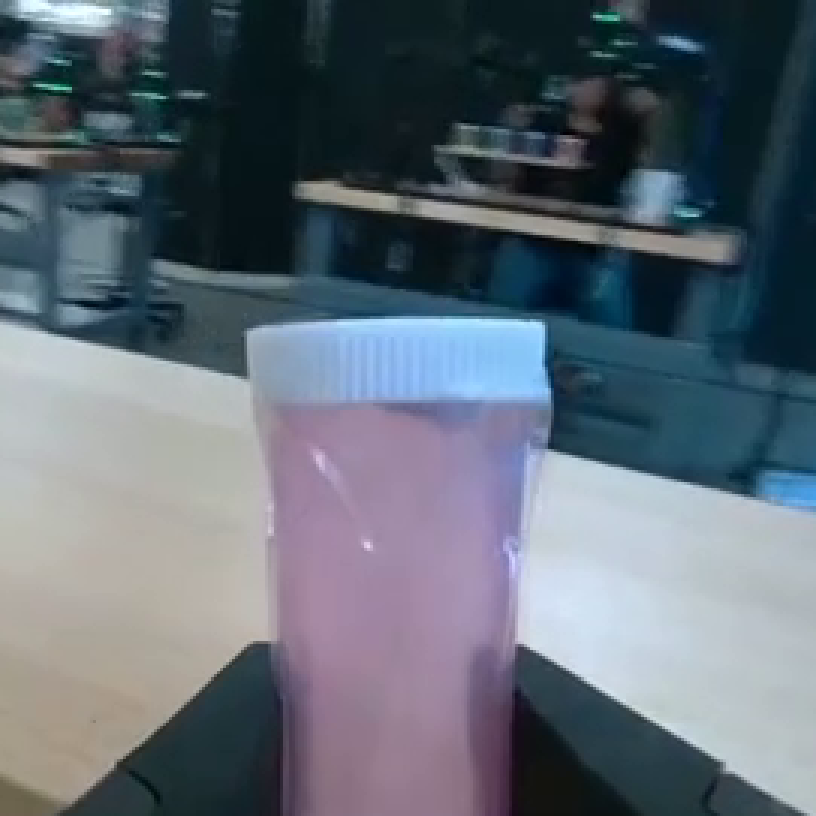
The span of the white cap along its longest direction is 1.0 in.
